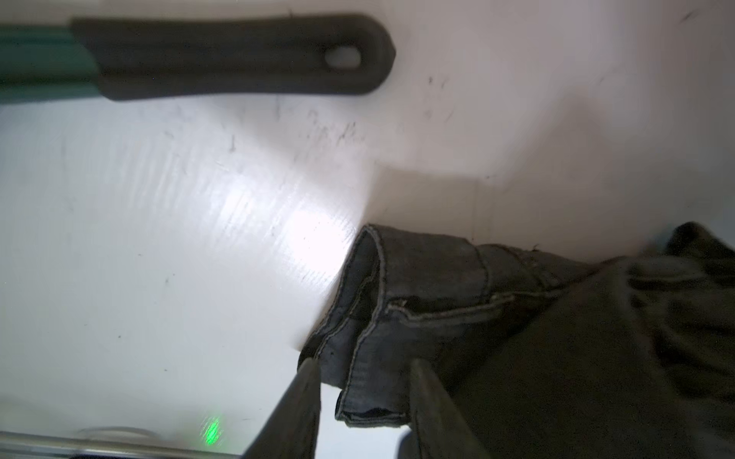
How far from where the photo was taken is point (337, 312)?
17.0 cm

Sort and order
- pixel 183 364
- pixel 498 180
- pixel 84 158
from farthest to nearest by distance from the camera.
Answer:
pixel 183 364, pixel 498 180, pixel 84 158

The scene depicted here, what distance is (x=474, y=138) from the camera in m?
0.134

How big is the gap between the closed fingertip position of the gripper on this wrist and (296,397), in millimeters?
29

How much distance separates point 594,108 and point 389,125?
11.2 centimetres

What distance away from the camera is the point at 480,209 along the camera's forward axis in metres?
0.156

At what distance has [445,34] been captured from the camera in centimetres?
11.0

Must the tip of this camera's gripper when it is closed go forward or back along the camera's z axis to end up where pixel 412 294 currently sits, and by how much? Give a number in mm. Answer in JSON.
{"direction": "forward", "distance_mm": 27}

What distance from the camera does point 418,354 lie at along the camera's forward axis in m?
0.142

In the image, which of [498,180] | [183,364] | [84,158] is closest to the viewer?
[84,158]

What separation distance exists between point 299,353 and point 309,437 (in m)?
0.118

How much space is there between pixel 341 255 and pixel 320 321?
0.178ft

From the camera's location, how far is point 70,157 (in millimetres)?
109

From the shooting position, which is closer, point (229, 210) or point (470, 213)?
point (229, 210)

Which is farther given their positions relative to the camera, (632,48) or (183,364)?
(183,364)

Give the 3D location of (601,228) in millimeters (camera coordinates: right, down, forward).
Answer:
(165, 0, 180)

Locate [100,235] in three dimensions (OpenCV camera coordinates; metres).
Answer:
(-0.132, 0.004, 0.127)

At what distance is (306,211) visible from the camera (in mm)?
139

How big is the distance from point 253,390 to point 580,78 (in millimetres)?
283

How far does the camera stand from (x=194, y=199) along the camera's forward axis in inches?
4.94

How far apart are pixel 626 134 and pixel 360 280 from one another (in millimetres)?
173

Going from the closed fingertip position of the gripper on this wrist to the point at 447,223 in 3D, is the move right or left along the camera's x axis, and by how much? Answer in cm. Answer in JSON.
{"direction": "right", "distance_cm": 5.0}

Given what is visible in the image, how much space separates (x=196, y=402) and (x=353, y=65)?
24.6cm

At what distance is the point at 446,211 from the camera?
15.3 centimetres

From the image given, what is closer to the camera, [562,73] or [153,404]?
[562,73]

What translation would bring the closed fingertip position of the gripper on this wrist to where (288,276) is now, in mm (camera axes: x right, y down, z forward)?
(-47, -23, 63)

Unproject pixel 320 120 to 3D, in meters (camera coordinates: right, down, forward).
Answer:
(-0.021, -0.046, 0.118)
